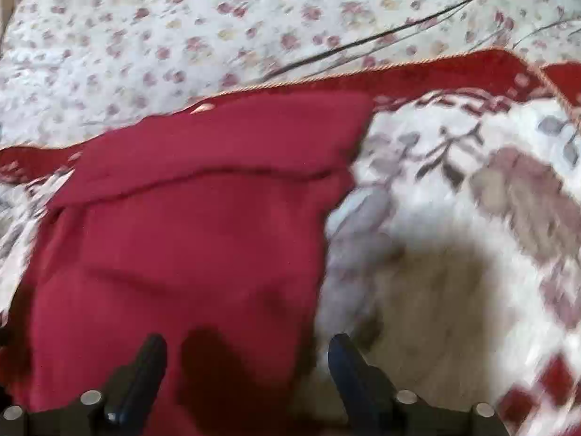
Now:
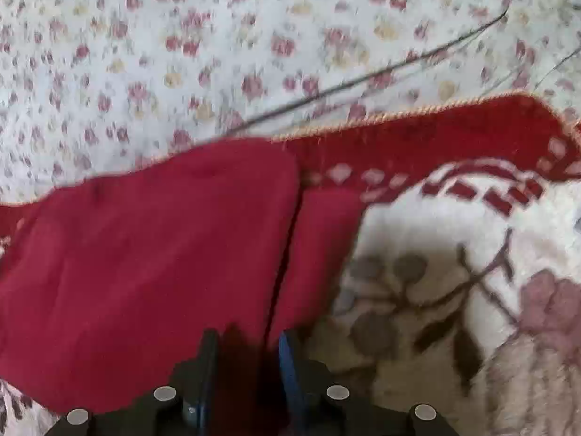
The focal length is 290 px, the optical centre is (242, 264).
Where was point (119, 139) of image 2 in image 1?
[175, 81]
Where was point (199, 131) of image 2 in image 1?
[245, 74]
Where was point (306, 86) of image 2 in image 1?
[330, 42]
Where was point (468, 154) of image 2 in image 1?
[452, 85]
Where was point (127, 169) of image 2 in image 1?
[181, 107]
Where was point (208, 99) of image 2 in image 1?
[254, 50]
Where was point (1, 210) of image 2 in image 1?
[48, 152]
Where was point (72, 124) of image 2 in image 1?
[131, 70]
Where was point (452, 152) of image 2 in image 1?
[441, 85]
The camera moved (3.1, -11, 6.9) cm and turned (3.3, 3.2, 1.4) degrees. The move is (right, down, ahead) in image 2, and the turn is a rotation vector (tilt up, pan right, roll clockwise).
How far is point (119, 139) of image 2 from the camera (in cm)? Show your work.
Same point in image 1: (175, 81)
Lens distortion: too large to triangulate
Depth ≈ 36.6 cm
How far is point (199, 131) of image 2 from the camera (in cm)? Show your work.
Same point in image 1: (245, 74)
Lens distortion: too large to triangulate
Depth ≈ 33.6 cm
